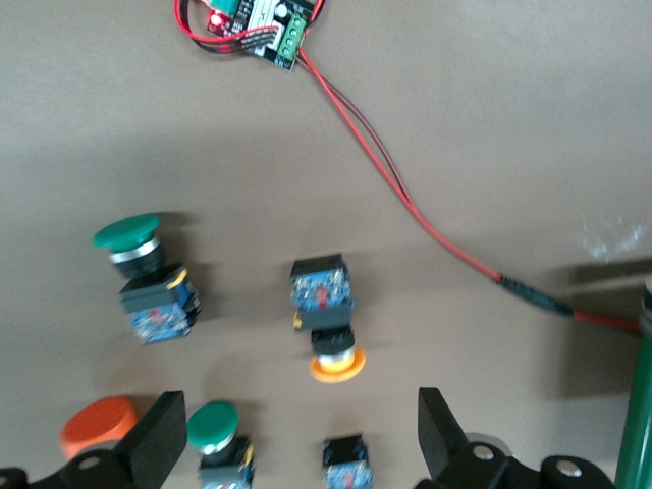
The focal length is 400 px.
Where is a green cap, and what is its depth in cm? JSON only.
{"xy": [129, 233], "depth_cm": 22.9}
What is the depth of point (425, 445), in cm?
13.9
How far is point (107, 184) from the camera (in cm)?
24.6
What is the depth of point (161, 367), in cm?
29.7
